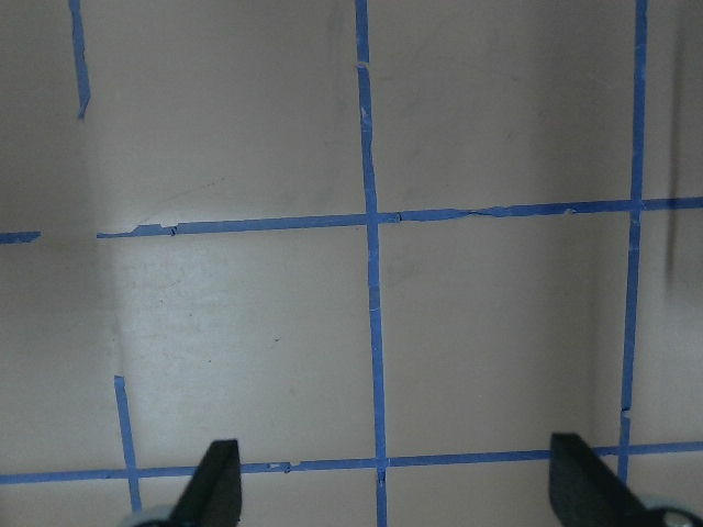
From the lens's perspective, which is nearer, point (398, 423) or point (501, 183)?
point (501, 183)

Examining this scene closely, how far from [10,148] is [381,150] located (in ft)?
1.079

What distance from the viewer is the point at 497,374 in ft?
1.584

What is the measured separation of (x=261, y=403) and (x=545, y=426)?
0.901ft

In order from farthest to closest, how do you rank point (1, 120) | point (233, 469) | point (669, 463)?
point (669, 463)
point (1, 120)
point (233, 469)

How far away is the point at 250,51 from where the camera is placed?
43.4 cm

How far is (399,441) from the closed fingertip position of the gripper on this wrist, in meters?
0.355

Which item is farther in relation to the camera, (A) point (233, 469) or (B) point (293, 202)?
(B) point (293, 202)

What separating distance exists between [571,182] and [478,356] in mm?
180

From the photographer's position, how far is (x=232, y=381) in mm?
484

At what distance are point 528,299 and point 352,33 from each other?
0.284m

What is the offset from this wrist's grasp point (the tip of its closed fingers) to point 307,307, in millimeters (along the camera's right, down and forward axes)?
(-58, -15, 312)

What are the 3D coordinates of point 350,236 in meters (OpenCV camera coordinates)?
(-0.006, -0.021, 0.461)

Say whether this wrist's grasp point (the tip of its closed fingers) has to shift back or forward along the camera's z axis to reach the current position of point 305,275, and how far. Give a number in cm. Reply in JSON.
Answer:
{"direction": "forward", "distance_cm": 30.7}

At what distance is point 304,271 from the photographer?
46.6cm

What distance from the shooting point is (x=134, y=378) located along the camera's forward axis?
0.483 m

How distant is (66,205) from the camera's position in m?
0.456

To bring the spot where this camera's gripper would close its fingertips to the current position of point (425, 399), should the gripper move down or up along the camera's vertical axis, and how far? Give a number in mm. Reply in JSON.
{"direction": "down", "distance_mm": 73}

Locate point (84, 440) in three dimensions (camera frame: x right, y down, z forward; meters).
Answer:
(-0.267, 0.177, 0.493)

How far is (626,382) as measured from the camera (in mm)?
484

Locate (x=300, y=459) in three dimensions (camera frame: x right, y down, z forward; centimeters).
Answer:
(-5.6, 19.6, 49.7)

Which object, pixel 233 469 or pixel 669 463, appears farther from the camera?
pixel 669 463

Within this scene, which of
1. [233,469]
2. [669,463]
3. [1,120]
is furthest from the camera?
[669,463]

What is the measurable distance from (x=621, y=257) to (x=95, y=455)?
0.536 metres

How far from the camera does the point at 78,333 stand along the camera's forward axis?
0.475 metres

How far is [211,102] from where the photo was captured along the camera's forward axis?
441mm

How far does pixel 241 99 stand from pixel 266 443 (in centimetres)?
32.3
